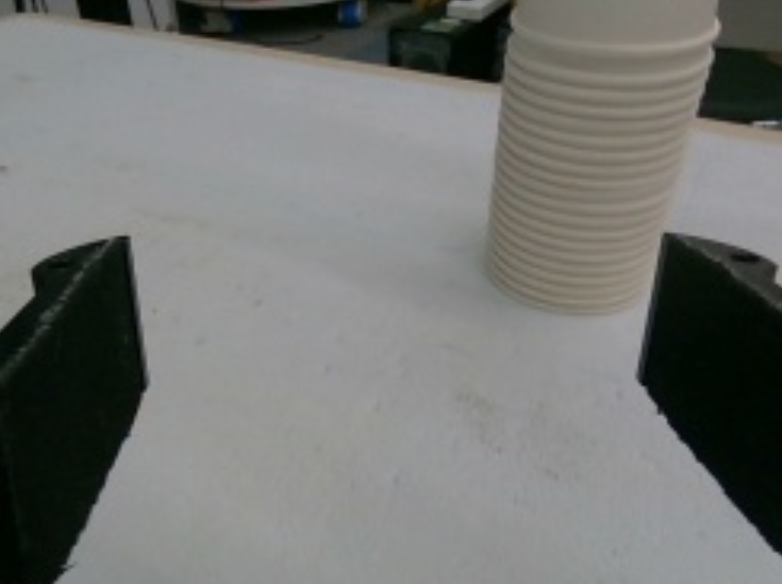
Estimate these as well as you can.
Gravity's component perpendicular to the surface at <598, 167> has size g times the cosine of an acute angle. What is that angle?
90 degrees.

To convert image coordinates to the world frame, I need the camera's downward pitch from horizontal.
36 degrees.

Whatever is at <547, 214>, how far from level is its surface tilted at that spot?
90 degrees.

